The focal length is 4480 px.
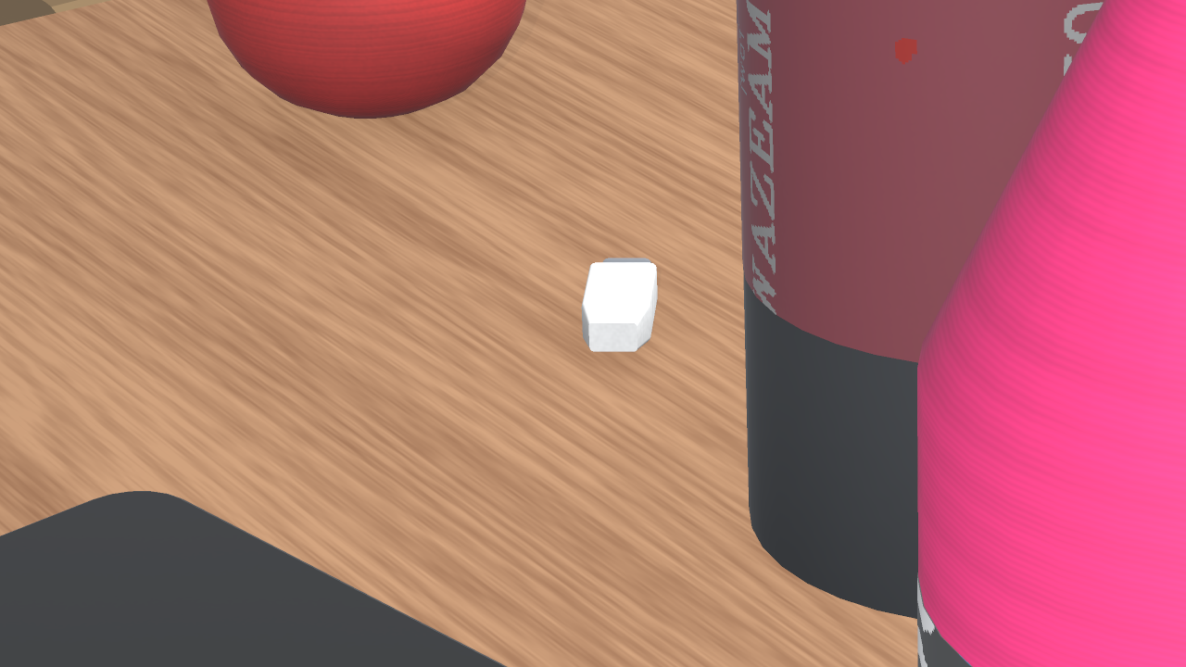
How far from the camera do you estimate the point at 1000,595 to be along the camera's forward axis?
367 millimetres

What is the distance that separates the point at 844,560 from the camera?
0.636 metres

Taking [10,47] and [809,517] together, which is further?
[10,47]

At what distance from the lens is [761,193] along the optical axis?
0.629 meters

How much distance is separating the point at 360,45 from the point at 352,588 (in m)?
0.180

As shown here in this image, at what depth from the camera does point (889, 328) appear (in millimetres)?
616

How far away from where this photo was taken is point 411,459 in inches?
27.00

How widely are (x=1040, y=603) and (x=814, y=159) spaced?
25.5cm

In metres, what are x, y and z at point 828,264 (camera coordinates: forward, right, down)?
(0.619, 0.033, -0.010)

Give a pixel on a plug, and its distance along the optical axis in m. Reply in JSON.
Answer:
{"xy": [619, 304], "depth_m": 0.719}

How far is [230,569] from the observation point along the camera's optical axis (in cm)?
63.6

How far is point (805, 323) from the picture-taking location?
626mm

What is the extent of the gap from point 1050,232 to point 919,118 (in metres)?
0.239

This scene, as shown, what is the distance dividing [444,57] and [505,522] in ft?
0.495

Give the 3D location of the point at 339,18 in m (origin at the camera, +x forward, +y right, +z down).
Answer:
(0.785, -0.044, -0.055)

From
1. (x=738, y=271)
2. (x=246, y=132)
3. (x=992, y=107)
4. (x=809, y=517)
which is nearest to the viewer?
(x=992, y=107)

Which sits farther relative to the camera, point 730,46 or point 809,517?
point 730,46

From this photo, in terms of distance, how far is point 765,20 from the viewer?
24.24 inches
